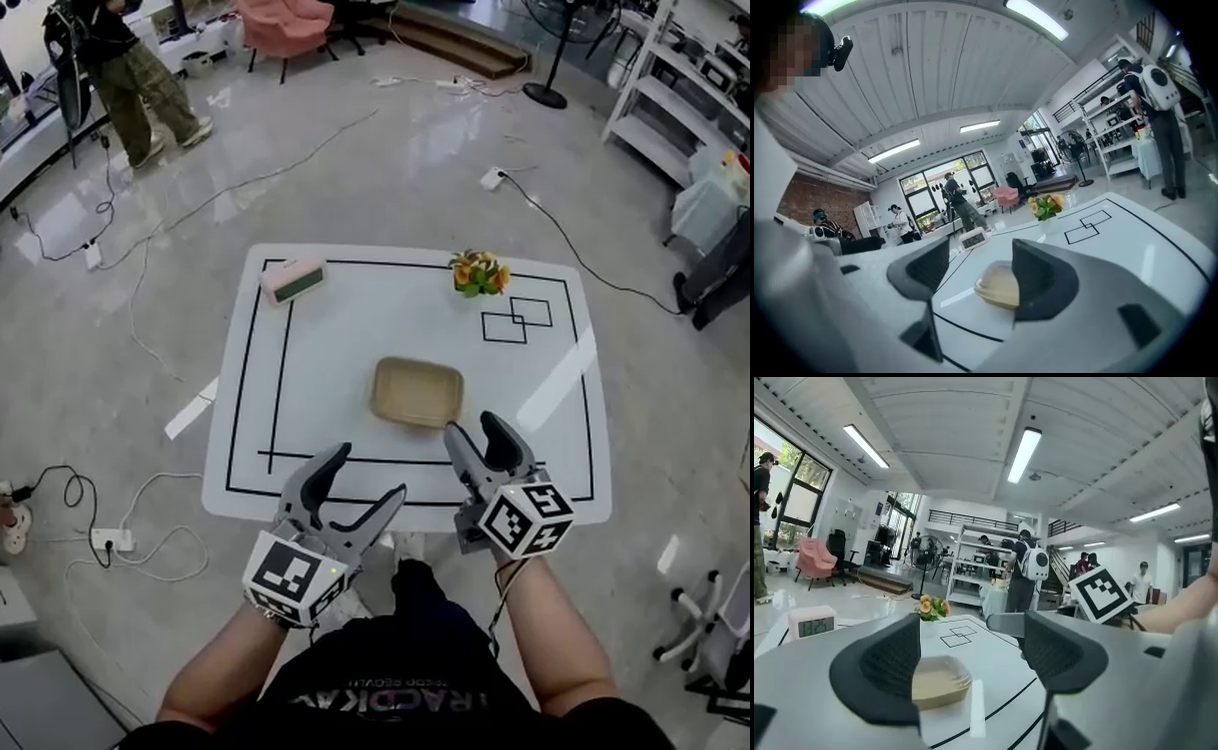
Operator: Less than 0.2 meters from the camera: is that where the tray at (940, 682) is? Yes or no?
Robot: No.
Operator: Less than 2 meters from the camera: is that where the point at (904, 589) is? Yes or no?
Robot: No.
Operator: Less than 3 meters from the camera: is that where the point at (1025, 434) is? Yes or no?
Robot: Yes.
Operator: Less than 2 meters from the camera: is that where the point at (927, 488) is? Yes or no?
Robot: No.
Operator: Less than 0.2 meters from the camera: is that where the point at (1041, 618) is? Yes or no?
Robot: Yes.
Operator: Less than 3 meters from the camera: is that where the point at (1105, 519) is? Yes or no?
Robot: No.
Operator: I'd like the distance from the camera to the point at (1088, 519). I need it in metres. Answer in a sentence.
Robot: It's 3.76 meters away.
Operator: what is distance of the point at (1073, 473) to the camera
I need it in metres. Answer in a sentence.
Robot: It's about 2.23 meters away.
